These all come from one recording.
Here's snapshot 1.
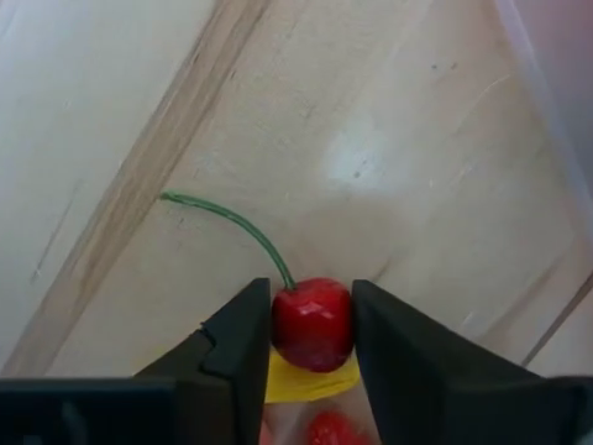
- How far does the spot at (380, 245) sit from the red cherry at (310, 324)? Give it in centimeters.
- 3.2 cm
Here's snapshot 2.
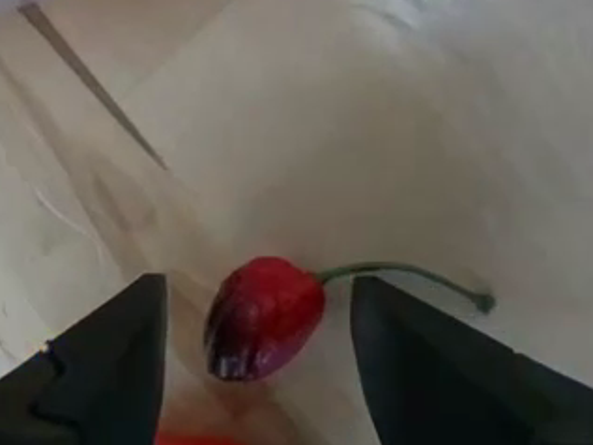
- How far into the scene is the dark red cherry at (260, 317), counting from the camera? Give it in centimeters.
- 10.7 cm
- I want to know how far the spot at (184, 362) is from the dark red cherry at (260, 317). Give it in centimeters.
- 2.6 cm
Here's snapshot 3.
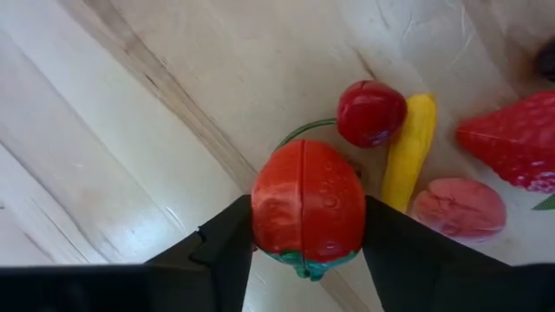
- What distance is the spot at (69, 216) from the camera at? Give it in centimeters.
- 16.2 cm
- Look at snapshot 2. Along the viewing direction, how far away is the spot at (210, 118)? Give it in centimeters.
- 11.3 cm
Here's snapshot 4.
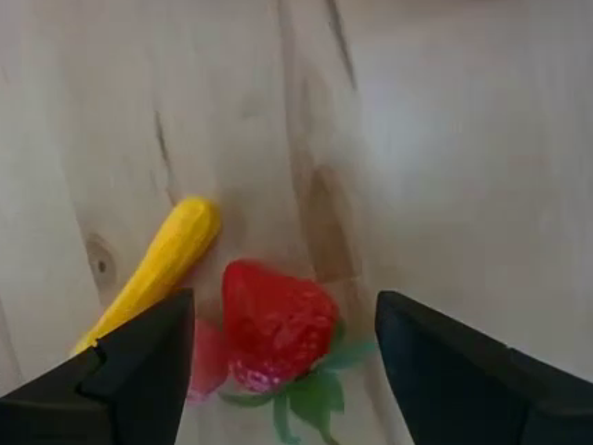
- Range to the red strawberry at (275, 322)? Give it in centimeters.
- 11.4 cm
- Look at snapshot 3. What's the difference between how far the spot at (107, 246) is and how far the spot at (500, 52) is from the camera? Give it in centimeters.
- 6.8 cm
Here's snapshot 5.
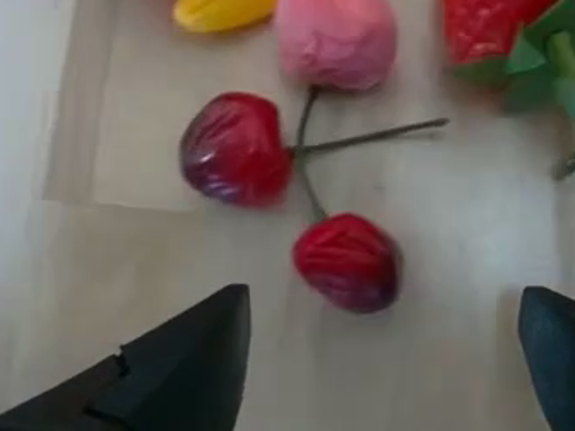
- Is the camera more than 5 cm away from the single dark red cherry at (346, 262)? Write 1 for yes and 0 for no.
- 1
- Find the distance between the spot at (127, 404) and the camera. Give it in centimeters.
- 6.3 cm
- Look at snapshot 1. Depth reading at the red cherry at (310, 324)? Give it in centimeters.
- 9.7 cm
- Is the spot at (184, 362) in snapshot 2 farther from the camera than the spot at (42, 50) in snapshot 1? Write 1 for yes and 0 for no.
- 1
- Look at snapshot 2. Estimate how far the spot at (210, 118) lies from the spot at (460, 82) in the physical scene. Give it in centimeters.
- 4.5 cm
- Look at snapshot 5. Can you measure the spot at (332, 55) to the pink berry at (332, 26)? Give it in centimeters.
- 0.6 cm
